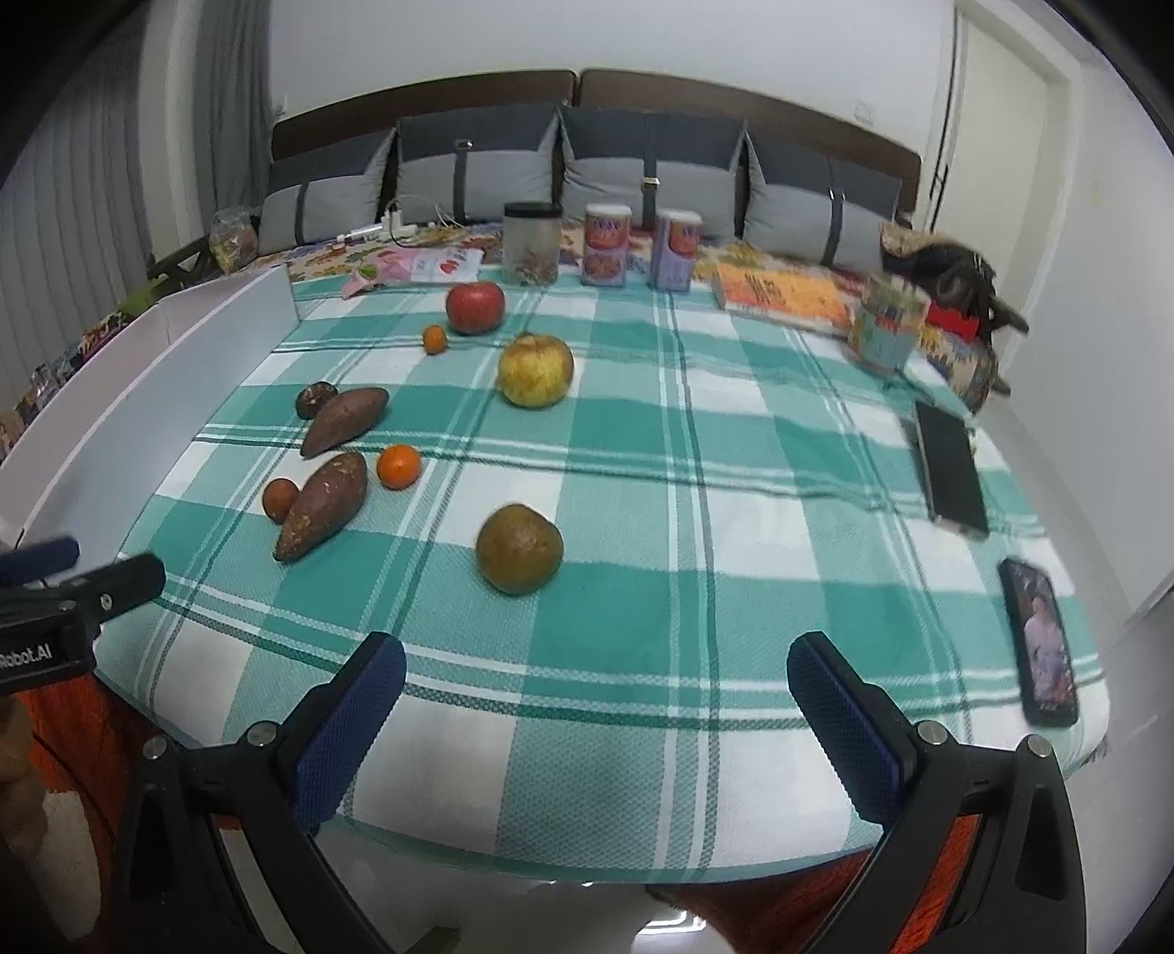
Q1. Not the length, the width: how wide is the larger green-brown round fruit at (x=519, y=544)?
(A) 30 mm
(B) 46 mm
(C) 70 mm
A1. B

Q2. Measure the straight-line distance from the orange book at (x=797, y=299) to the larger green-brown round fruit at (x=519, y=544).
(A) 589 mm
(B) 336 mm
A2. A

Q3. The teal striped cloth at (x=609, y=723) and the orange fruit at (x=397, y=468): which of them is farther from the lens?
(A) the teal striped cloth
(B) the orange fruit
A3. B

